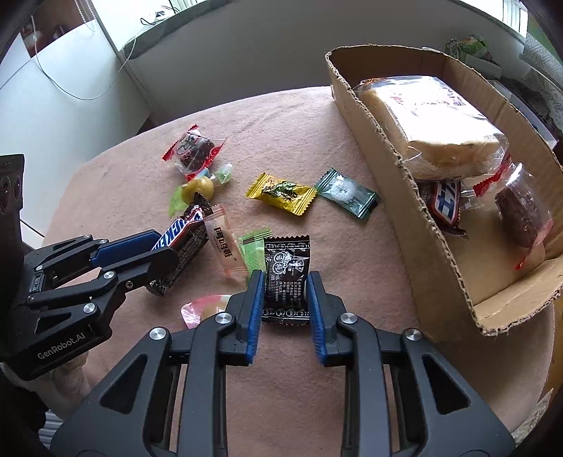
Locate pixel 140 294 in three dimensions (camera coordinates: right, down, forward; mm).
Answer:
(-122, 62, 150)

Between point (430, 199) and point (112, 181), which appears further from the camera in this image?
point (112, 181)

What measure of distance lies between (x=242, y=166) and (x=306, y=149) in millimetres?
60

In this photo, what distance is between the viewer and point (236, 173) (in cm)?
19.0

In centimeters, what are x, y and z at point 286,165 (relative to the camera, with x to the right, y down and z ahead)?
(0.3, -4.9, 18.2)

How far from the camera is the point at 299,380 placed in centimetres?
10.1

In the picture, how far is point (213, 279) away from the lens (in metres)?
0.145

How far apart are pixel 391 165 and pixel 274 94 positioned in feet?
0.715

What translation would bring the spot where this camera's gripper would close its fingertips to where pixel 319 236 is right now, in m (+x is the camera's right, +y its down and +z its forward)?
(0.024, -0.027, 0.015)

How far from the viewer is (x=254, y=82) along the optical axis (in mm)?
604

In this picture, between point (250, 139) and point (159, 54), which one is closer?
point (250, 139)

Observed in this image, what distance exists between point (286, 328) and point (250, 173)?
0.425 feet

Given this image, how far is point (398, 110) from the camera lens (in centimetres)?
11.6

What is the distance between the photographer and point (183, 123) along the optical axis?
0.267 m

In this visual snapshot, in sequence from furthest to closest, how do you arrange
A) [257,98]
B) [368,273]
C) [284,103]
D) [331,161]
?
[257,98] > [284,103] > [331,161] > [368,273]

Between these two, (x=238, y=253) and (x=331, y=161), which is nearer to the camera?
(x=238, y=253)

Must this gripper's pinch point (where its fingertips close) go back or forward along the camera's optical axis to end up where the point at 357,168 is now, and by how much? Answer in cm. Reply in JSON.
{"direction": "forward", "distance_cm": 3.5}

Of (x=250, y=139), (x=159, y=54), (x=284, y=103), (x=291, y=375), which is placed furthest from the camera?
(x=159, y=54)

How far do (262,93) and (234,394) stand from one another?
768 millimetres

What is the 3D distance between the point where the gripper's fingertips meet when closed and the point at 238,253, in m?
0.034

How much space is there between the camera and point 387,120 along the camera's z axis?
124 millimetres

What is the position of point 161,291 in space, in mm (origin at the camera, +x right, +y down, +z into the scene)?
(-85, 49, 130)

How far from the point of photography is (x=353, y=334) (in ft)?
0.228

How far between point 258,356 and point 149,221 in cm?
16.4

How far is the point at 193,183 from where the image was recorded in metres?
0.162

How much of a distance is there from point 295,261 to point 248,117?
18.8 cm

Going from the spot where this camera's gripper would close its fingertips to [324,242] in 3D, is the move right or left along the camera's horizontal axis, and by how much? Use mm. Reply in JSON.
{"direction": "right", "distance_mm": 27}
